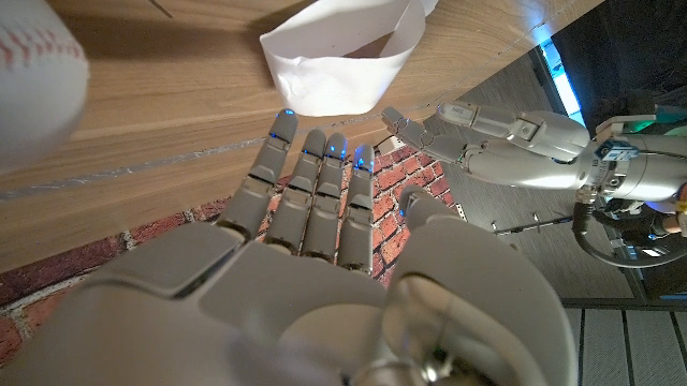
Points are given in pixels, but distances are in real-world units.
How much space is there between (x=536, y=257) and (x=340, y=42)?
90.77 inches

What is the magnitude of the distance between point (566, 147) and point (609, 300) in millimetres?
2296

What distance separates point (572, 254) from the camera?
172.0cm

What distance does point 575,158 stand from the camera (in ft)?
0.703

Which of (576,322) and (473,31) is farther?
(576,322)

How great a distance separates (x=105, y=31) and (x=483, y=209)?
232.6cm

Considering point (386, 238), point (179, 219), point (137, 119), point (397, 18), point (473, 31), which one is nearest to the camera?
point (137, 119)

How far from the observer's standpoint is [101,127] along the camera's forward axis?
0.181 metres

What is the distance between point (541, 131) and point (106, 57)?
11.62 inches

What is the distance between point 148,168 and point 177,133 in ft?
0.243

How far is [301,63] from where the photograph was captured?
18.8 cm

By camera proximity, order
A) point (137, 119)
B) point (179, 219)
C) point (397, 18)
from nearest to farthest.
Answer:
1. point (137, 119)
2. point (397, 18)
3. point (179, 219)

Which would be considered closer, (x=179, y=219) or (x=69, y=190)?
(x=69, y=190)

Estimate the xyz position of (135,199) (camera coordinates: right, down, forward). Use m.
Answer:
(-0.293, -0.002, 0.330)

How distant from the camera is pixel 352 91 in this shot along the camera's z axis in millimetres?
227

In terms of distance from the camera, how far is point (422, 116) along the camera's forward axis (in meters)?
0.813

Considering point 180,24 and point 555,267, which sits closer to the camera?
point 180,24

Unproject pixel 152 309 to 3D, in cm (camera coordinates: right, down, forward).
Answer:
(-4.0, 2.1, 4.9)

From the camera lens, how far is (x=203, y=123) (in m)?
0.241

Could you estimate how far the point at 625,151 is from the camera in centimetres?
20.6

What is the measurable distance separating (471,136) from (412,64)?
1.838m

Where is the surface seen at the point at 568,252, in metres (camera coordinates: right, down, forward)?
(1.603, 0.345, 1.737)

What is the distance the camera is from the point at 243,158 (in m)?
0.378
